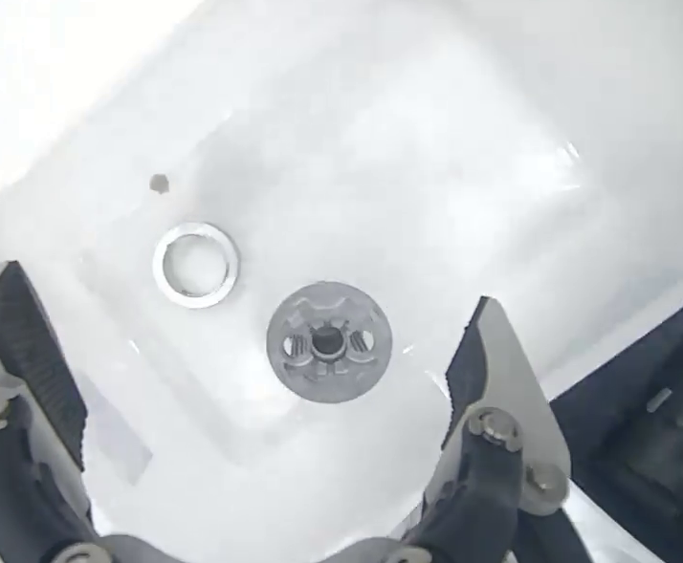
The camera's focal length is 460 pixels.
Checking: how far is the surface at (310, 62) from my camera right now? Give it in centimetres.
Close to 24.8 cm.

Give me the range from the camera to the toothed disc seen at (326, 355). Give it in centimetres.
About 21.1 cm from the camera.

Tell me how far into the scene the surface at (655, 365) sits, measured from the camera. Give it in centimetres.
Depth: 67.5 cm.

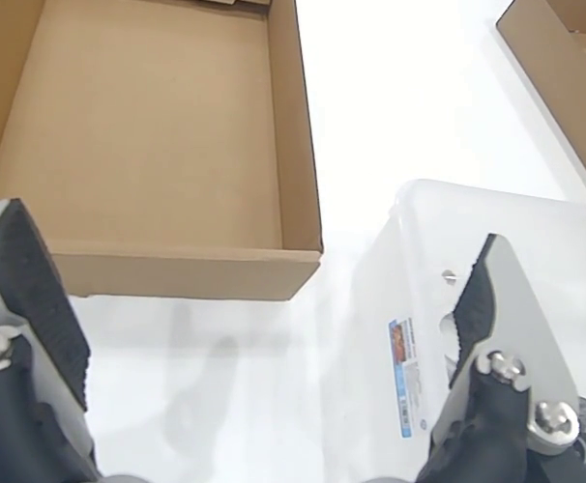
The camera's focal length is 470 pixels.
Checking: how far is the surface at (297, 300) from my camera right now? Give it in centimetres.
Close to 32.4 cm.

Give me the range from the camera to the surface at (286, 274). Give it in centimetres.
About 27.1 cm from the camera.

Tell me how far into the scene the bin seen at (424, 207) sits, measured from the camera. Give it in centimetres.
Depth: 28.8 cm.

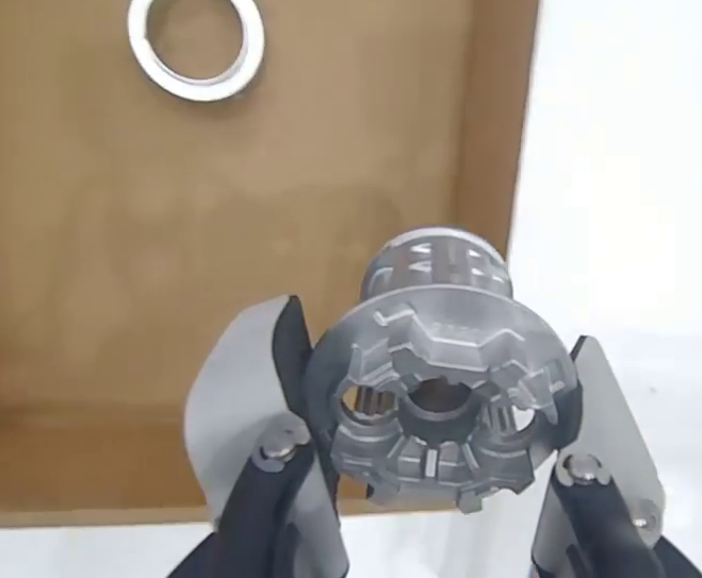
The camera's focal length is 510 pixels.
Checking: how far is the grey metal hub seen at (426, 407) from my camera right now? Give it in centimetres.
Close to 12.1 cm.

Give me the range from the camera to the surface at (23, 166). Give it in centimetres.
About 23.1 cm from the camera.

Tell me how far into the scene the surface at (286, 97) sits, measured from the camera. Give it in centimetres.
Depth: 23.5 cm.

